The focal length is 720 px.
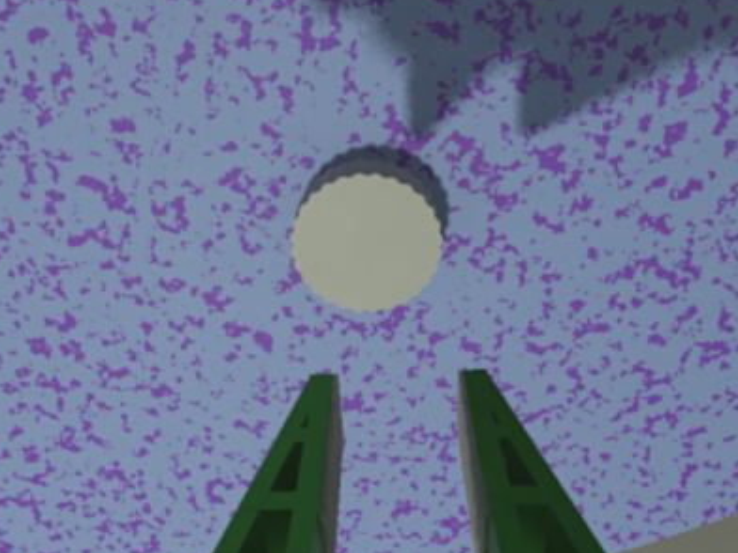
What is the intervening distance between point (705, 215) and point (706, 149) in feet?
0.070

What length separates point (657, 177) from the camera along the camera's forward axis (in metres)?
0.217

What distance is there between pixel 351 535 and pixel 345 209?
14.5cm

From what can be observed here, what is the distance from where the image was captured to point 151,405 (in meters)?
0.259

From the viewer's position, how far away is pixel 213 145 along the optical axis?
0.214 meters

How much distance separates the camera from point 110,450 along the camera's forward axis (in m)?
0.268

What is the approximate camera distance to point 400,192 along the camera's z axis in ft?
0.674

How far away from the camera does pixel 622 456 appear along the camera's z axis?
26.7 centimetres

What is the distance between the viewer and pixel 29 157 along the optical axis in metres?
0.216

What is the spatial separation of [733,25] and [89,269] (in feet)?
0.679

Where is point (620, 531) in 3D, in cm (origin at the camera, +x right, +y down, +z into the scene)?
(9.8, 9.9, 28.4)

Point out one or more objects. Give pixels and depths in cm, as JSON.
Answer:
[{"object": "cap", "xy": [366, 236], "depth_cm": 21.2}]

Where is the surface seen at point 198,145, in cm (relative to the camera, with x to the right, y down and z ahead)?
(-5.1, -3.9, 21.4)

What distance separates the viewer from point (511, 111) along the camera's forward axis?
0.209 meters

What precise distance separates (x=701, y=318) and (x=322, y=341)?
12.7cm
